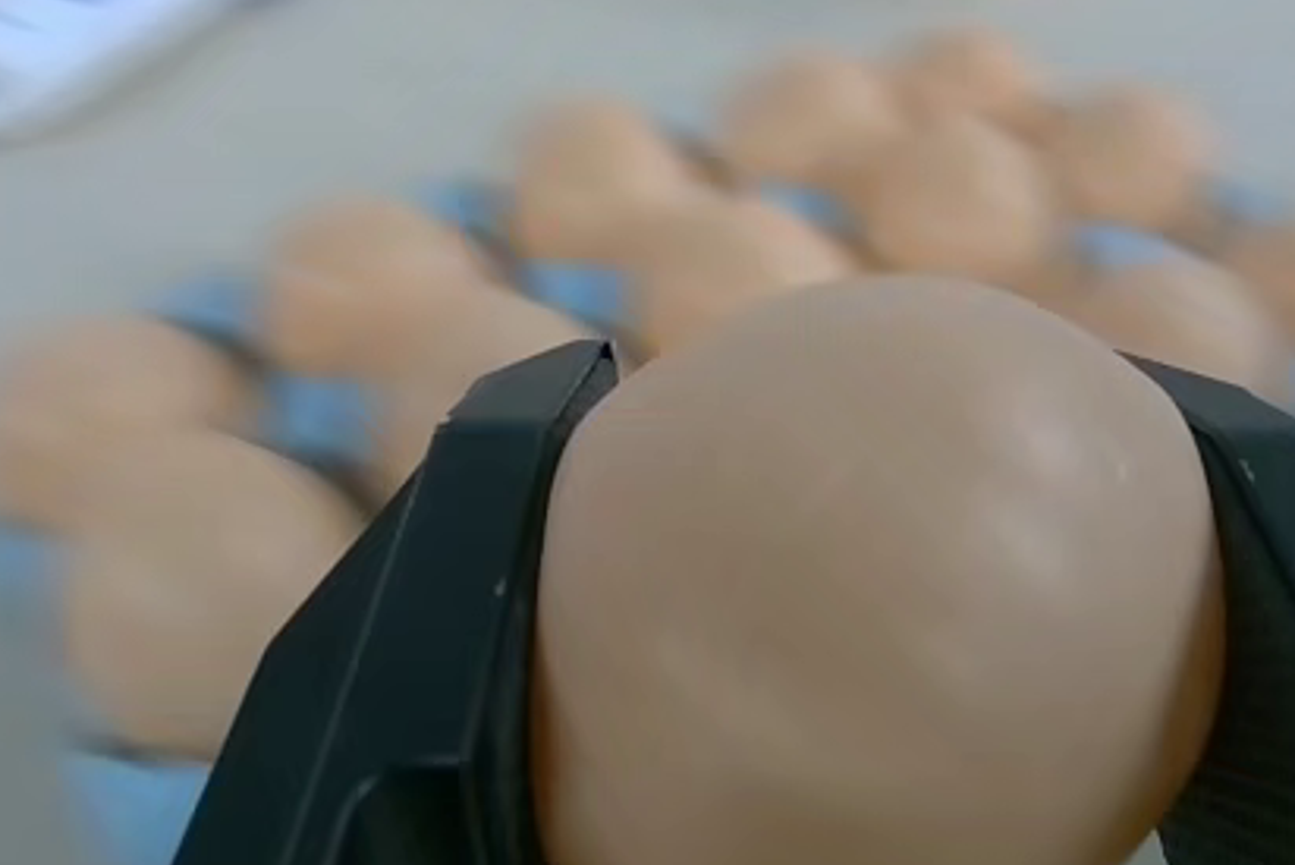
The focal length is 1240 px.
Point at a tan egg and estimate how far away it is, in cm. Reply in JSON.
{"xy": [881, 589], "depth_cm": 6.4}
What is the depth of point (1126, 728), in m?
0.07
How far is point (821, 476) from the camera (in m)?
0.07
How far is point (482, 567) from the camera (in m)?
0.07
